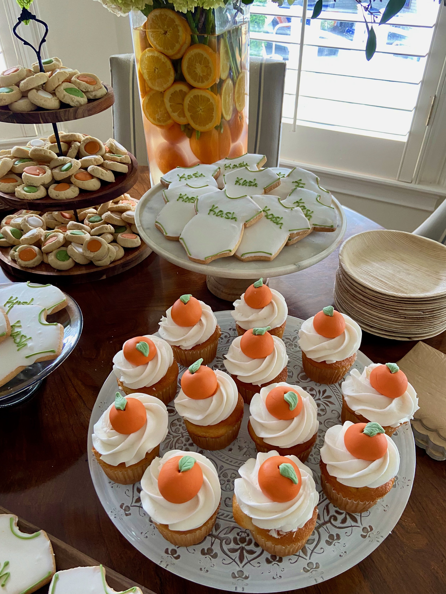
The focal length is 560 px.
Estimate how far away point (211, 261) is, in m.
0.625
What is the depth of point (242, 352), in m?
0.591
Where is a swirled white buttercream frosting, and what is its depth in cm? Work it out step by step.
Location: (270, 508)
Endpoints: (235, 479), (312, 515)
Size in the image = sqrt((312 - 235)**2 + (515 - 479)**2) = 85 px
Actual size ~ 7.0 cm
Distance from the camera = focal length * actual size / size in the image = 560 * 7.0 / 85 = 46.1 cm
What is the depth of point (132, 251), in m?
0.816
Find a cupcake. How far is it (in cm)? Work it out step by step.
Location: (276, 502)
Endpoints: (263, 453), (289, 554)
Size in the image = sqrt((289 - 263)**2 + (554 - 453)**2) = 104 px
Actual size ~ 8.7 cm
Distance from the camera = focal length * actual size / size in the image = 560 * 8.7 / 104 = 46.8 cm
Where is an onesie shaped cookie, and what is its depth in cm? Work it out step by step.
Location: (217, 226)
Endpoints: (187, 253), (249, 197)
Size in the image = sqrt((249 - 187)**2 + (253 - 197)**2) = 84 px
Actual size ~ 9.6 cm
Distance from the camera = focal length * actual size / size in the image = 560 * 9.6 / 84 = 64.0 cm
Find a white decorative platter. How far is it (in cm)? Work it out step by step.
Location: (228, 537)
Endpoints: (97, 494), (407, 501)
Size in the image = sqrt((407 - 97)**2 + (501 - 494)**2) = 310 px
Actual size ~ 27.0 cm
Distance from the camera = focal length * actual size / size in the image = 560 * 27.0 / 310 = 48.8 cm
